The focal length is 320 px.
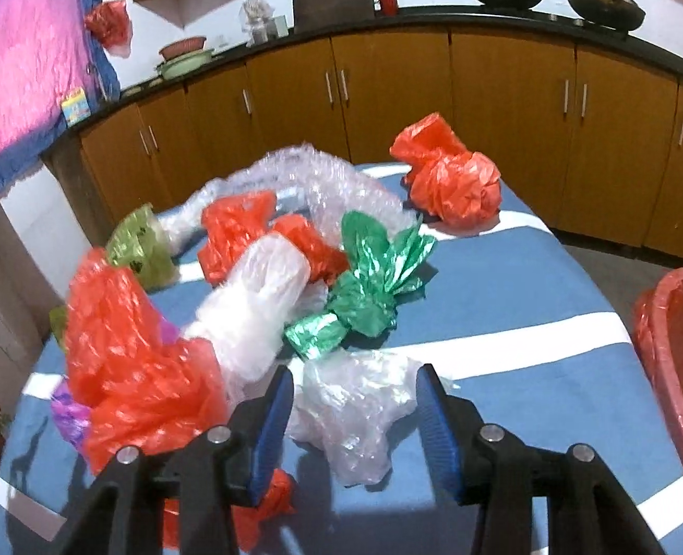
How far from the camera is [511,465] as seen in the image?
60mm

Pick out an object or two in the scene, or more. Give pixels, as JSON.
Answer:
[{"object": "clear bag", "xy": [352, 409]}]

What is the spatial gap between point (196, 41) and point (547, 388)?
210.8 centimetres

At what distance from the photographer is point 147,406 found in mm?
90

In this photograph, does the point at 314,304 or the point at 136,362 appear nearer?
the point at 136,362

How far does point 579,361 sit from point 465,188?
0.15 meters

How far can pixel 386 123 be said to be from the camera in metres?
0.98

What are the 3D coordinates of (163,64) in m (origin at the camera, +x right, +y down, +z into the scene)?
(-1.057, -1.264, 1.357)

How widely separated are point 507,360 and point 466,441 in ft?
0.36

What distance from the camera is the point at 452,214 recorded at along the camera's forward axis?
0.811ft

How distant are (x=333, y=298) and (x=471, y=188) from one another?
14.3cm

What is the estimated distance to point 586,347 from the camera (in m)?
0.15

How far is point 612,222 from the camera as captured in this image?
2.625 ft

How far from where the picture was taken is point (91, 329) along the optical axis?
9.6 cm

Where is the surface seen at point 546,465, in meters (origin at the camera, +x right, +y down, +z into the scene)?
(0.053, 0.048, 0.060)

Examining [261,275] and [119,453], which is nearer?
[119,453]

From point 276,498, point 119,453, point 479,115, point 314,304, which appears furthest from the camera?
point 479,115

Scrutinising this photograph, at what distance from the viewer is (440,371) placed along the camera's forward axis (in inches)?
6.65
